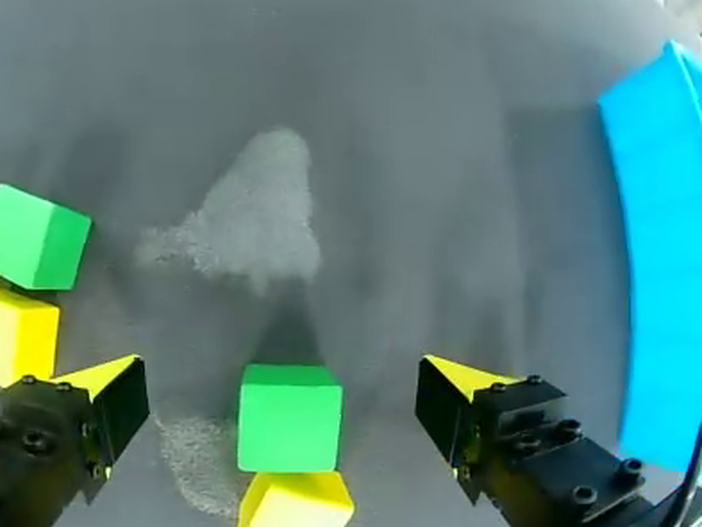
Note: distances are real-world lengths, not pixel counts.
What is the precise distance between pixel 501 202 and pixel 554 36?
127 millimetres

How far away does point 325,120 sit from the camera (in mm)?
141

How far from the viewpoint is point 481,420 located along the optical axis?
7.6 centimetres

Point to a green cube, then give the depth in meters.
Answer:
(290,417), 0.102 meters

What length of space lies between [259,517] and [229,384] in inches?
1.98

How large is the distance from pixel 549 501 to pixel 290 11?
18.8 cm

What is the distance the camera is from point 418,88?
0.151m

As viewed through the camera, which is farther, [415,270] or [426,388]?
[415,270]

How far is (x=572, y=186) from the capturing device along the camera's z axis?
0.167m

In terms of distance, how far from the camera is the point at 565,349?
0.160 metres

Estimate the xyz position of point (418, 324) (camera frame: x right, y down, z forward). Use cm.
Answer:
(2.6, 2.4, 14.4)

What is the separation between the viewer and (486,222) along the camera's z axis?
153 millimetres

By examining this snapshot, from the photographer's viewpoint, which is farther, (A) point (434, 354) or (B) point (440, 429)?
(A) point (434, 354)

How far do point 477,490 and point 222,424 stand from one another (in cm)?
9.4

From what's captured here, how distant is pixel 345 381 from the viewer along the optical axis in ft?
0.448

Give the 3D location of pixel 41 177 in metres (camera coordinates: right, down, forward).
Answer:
(-0.126, -0.033, 0.114)

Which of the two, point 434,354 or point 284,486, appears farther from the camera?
point 434,354

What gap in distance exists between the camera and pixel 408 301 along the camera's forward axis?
0.143 metres
